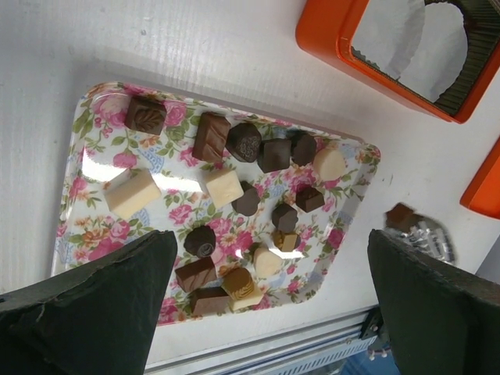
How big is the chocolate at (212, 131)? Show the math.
Actual size: about 3.6 cm
Edges: (205, 161), (217, 115)
Size in pixels = sqrt((217 - 205)^2 + (161 - 115)^2) = 48 px
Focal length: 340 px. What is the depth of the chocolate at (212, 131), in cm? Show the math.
Distance = focal length * actual size / size in pixels = 340 * 3.6 / 48 = 25.5 cm
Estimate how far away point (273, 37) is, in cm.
26.0
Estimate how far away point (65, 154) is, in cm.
22.3
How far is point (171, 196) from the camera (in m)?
0.276
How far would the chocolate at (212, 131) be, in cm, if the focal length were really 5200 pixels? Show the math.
Distance = focal length * actual size / size in pixels = 5200 * 3.6 / 48 = 390.0 cm
